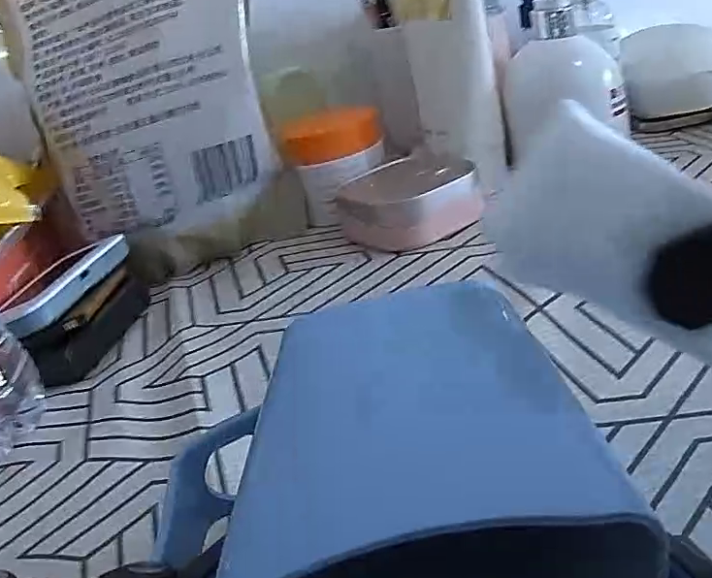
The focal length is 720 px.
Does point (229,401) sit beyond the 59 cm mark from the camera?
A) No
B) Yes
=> A
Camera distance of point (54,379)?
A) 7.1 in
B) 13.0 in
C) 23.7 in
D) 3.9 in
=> B
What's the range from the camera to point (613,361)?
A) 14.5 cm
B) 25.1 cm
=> B
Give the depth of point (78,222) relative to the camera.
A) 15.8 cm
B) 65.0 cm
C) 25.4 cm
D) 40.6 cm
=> D
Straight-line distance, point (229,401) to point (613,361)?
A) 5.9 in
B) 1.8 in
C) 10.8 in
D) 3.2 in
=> A
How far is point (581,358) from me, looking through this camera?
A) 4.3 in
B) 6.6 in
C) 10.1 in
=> C
